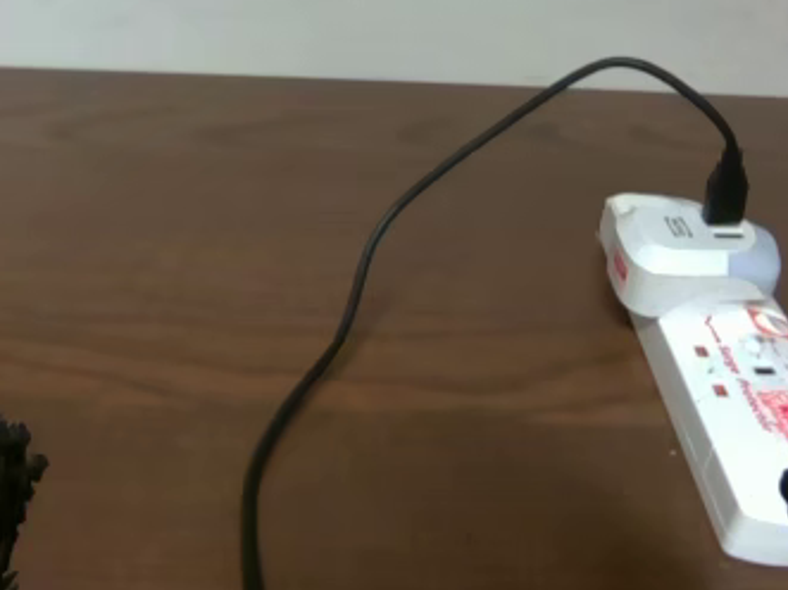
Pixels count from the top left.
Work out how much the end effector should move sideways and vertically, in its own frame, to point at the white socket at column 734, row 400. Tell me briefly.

You'd move 13.3 cm right and 12.4 cm down.

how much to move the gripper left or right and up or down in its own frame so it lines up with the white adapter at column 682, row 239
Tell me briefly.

You'd move 12.6 cm right and 8.4 cm down.

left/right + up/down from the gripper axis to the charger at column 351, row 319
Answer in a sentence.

It's 1.9 cm left and 13.3 cm down in the gripper's frame.

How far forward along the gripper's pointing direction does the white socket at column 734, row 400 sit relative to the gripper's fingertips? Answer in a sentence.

In the pointing direction, the distance still to close between the jaws and the white socket at column 734, row 400 is 16.6 cm.

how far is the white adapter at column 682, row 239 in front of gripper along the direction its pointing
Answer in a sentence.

Counting only the direction the gripper points, the white adapter at column 682, row 239 is ahead of the jaw tips by 22.6 cm.

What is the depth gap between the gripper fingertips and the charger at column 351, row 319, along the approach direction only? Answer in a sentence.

The approach depth from the fingertips to the charger at column 351, row 319 is about 23.6 cm.

